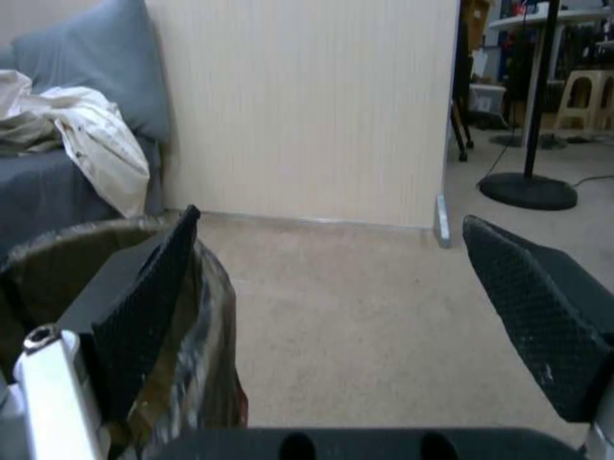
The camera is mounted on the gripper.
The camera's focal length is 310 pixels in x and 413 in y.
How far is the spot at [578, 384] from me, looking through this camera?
7.5 cm
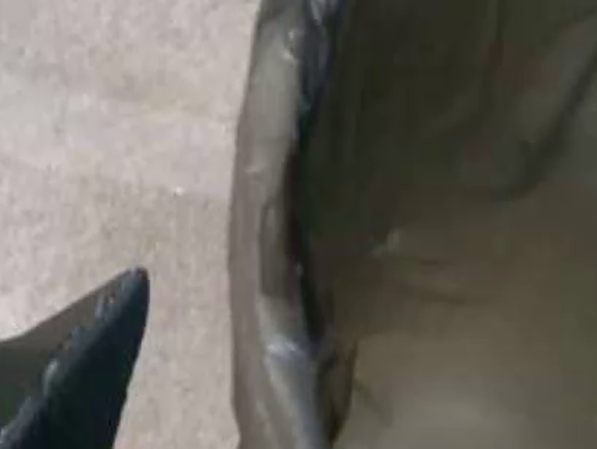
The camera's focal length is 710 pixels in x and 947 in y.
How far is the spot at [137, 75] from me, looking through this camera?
46.6 cm
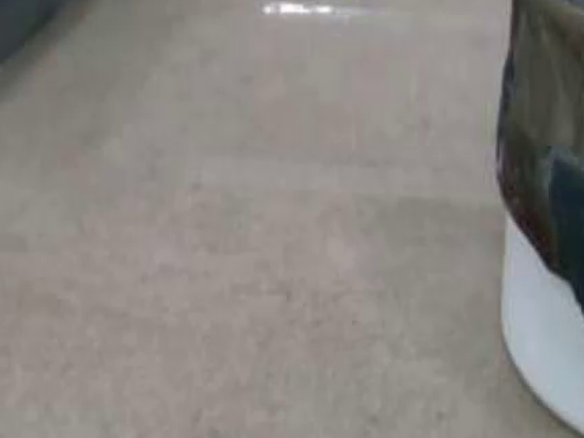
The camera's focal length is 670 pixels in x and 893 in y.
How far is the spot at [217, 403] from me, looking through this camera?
54.1 cm
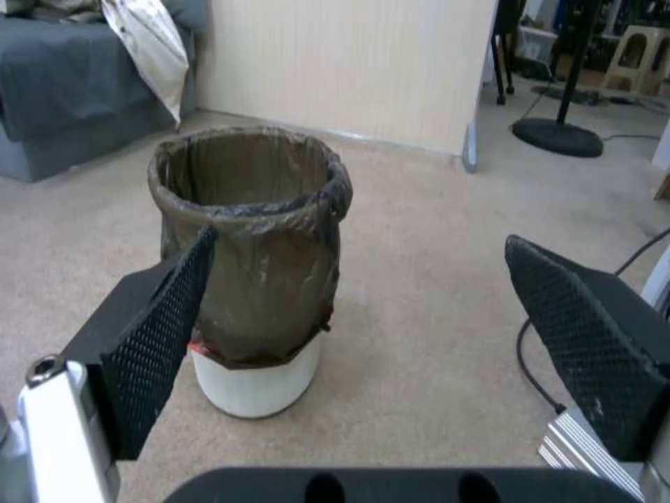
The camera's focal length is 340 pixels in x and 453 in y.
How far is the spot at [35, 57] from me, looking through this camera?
84.9 cm
